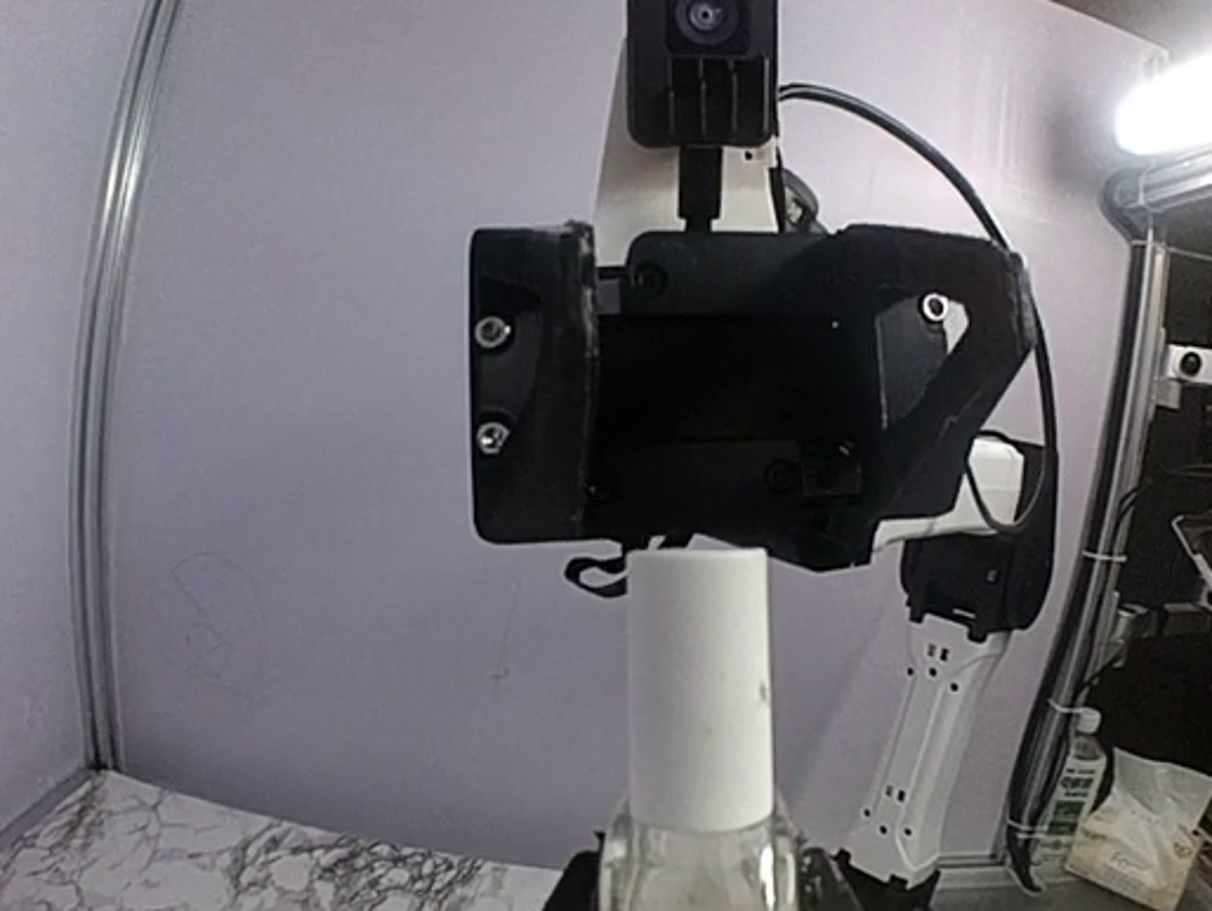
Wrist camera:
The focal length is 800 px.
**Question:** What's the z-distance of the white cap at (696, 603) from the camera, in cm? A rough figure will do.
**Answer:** 8cm

